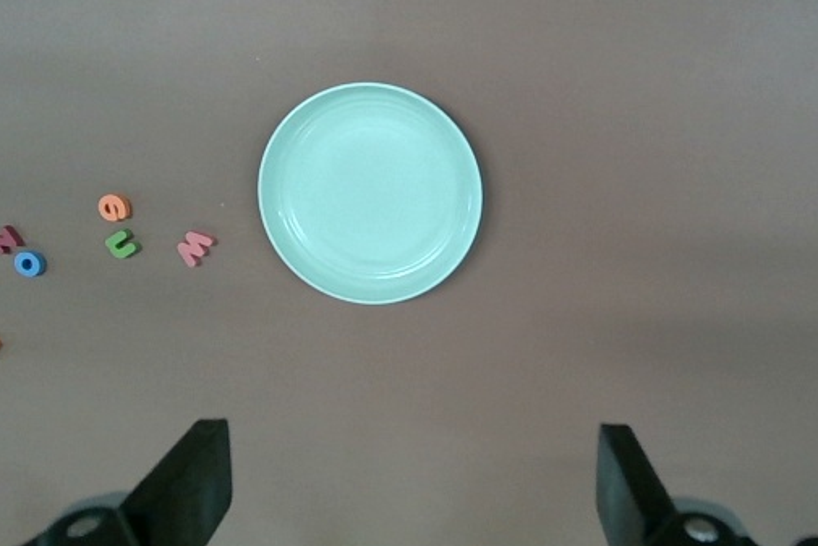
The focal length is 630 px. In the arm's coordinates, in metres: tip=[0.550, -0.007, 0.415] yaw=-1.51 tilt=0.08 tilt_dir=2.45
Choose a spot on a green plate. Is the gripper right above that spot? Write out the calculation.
Green plate: pixel (370, 193)
Going straight down, the gripper lands at: (469, 198)
Gap right in the picture ~ -0.091 m
Gap up in the picture ~ 0.003 m
Picture right, in the arm's axes = (cos(yaw), sin(yaw)) = (cos(-1.51), sin(-1.51)) = (0.061, -0.998)
Picture up, in the arm's axes = (-sin(yaw), cos(yaw)) = (0.998, 0.061)
Move = gap right * picture right + gap up * picture up = -0.091 * (0.061, -0.998) + 0.003 * (0.998, 0.061) = (-0.003, 0.091) m
Target = tip + move = (0.550, -0.007) + (-0.003, 0.091) = (0.547, 0.084) m
Length of the move = sqrt((-0.003)**2 + 0.091**2) = 0.091 m
Lined up (within 0.02 m)? 0.091 >= 0.02, so no
